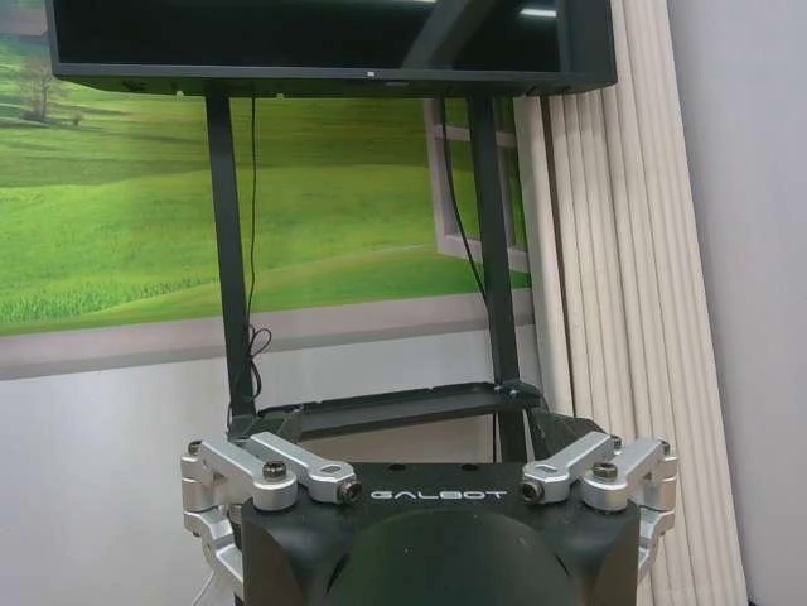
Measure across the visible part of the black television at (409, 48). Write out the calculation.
Actual span ≈ 96.2 cm
Opposite edges: (52, 48), (613, 48)
Apparent span = 613 - 52 = 561 px
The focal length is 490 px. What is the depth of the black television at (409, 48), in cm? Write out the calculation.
Distance from the camera = focal length × actual span / apparent span = 490 × 96.2 / 561 = 84.0 cm
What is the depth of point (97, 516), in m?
0.972
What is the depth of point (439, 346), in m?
1.104
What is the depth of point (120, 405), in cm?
98.5
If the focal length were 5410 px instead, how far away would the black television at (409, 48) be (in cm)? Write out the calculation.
Distance from the camera = focal length × actual span / apparent span = 5410 × 96.2 / 561 = 927.7 cm
